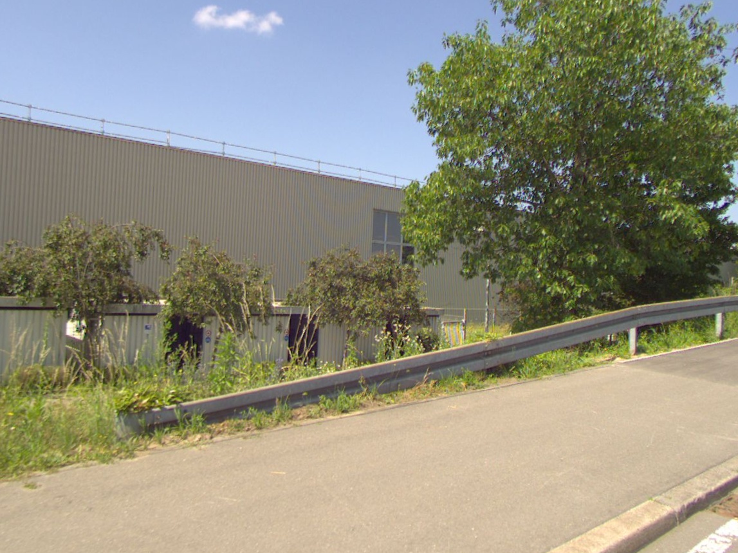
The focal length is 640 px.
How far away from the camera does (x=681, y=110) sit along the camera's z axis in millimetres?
18010

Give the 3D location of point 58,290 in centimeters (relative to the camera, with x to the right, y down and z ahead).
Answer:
(-813, 38, 1607)

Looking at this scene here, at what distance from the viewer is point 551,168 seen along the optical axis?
17.3m

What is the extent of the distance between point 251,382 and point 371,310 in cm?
527

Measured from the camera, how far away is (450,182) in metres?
16.8

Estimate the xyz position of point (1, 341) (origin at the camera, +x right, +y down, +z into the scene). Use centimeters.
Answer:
(-973, 166, 1611)

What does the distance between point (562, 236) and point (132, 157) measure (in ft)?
63.6

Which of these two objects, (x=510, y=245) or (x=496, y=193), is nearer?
(x=510, y=245)

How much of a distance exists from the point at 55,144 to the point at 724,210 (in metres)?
25.0

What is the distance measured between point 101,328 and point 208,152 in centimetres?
1437

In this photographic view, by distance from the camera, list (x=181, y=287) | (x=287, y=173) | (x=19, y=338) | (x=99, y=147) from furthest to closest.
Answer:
(x=287, y=173), (x=99, y=147), (x=19, y=338), (x=181, y=287)

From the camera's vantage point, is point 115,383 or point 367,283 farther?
point 367,283

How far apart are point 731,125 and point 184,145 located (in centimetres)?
2242

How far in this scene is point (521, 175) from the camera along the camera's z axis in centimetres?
1747

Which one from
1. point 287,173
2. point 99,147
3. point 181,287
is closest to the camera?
point 181,287

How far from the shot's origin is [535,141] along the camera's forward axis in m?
16.4

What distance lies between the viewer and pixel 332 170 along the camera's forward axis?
119ft

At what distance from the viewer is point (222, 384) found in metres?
19.6

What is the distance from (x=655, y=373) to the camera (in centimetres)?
815

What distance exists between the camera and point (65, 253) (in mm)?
16905

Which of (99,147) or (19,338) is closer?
(19,338)

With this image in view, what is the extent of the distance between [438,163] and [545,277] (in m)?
4.05

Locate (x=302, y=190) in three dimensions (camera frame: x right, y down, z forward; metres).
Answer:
(-3.68, -4.57, 34.65)
